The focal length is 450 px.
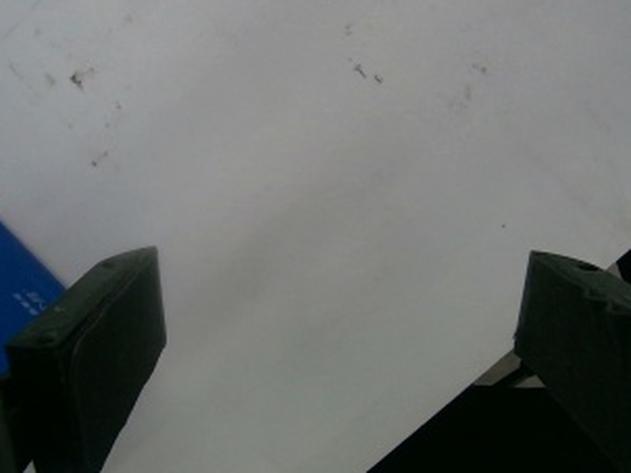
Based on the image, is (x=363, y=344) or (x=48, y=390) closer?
(x=48, y=390)

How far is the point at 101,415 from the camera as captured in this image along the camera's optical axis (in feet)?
0.231

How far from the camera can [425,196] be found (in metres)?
0.234

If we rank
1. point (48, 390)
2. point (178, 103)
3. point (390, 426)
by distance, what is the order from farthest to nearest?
point (390, 426) → point (178, 103) → point (48, 390)

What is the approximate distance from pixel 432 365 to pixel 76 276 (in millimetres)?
196

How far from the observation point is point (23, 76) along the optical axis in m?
0.221

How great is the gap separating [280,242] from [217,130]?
65 millimetres

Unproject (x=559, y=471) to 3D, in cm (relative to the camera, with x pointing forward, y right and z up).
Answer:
(32.1, 17.0, -16.5)

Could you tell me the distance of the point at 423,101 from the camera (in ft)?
0.750

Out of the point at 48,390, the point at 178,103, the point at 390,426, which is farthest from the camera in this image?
the point at 390,426

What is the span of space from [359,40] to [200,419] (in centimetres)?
21.5

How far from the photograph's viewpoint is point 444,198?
0.234 m

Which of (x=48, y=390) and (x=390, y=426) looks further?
(x=390, y=426)

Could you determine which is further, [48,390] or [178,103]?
[178,103]

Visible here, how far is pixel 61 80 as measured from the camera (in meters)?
0.221

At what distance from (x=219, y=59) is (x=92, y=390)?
192 mm

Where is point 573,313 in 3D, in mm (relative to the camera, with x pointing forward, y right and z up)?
(81, 45, -14)

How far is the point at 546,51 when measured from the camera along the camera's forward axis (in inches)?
8.99

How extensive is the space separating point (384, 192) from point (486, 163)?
5.3cm

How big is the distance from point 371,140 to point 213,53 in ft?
0.296

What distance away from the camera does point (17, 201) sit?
0.226m

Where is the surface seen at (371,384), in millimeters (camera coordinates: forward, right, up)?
(244, 30, -80)

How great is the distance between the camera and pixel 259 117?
0.743 ft
